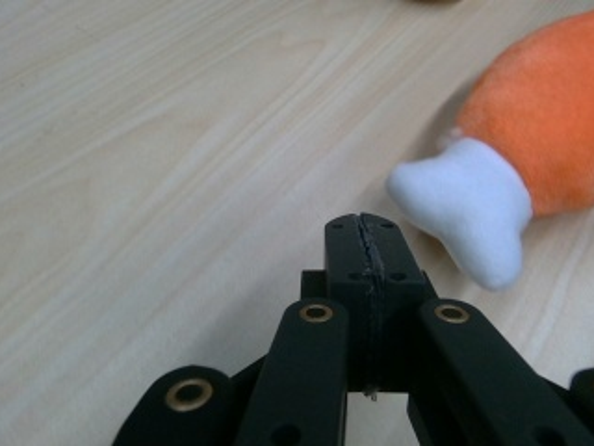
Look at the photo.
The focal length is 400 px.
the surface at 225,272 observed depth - 153 mm
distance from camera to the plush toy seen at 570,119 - 131 mm
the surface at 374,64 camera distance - 206 mm
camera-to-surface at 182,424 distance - 52 mm
